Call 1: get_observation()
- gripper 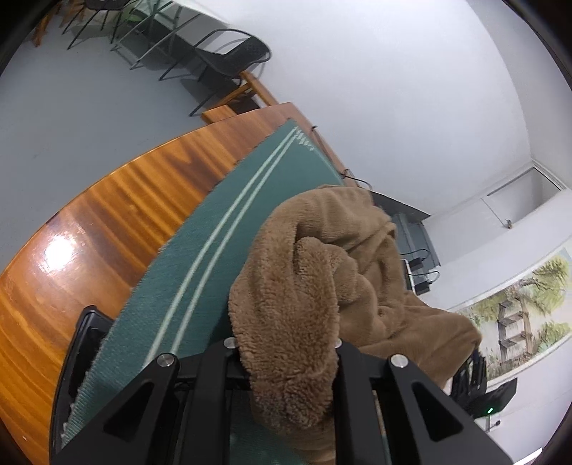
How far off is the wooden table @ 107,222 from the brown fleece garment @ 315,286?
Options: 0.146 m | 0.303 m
0.146 m
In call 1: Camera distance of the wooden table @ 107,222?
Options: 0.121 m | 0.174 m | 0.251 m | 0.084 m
0.121 m
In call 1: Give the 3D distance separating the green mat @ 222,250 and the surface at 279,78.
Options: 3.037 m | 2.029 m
2.029 m
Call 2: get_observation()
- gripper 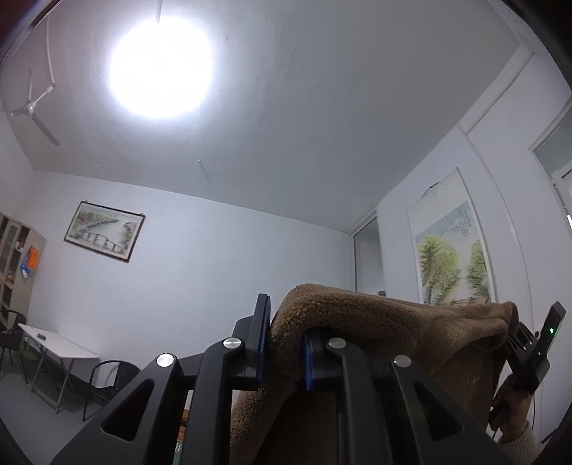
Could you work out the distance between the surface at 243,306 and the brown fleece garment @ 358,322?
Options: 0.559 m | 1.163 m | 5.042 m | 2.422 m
2.422 m
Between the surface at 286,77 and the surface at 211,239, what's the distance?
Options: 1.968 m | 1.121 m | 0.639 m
1.968 m
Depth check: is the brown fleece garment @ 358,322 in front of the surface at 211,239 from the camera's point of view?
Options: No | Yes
Yes
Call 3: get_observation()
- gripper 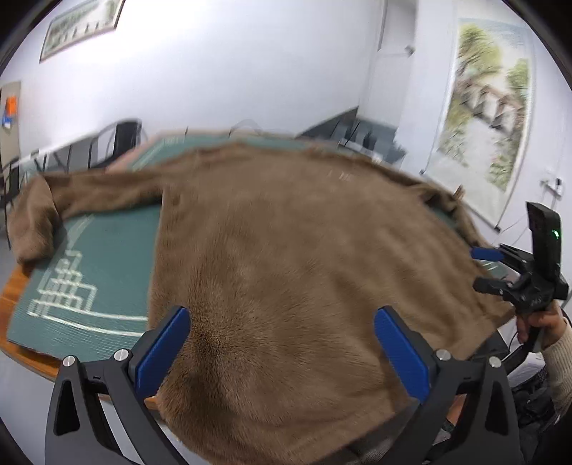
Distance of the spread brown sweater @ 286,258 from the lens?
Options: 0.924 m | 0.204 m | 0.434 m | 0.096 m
0.204 m
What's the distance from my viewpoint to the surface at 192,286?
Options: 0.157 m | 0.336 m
0.157 m
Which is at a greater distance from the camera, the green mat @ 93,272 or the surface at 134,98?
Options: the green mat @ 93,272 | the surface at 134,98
the surface at 134,98
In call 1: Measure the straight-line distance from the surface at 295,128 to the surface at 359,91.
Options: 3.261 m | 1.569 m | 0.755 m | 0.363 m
1.569 m
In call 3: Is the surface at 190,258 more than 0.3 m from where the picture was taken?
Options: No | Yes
No
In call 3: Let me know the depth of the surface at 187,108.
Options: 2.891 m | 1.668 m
1.668 m
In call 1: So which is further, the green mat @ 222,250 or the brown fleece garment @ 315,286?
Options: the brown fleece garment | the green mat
the green mat
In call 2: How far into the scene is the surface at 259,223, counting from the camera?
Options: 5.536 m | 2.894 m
2.894 m
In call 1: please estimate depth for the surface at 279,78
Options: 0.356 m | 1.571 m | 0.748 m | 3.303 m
1.571 m
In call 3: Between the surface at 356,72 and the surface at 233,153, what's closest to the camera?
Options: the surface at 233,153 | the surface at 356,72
the surface at 233,153
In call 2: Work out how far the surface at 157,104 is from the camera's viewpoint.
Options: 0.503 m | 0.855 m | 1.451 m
1.451 m
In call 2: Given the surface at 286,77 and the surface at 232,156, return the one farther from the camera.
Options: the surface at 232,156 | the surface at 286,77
the surface at 232,156
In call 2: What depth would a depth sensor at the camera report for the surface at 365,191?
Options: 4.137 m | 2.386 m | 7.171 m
2.386 m
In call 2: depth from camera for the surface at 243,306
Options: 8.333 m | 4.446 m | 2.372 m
2.372 m
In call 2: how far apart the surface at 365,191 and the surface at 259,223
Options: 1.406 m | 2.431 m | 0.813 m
1.406 m
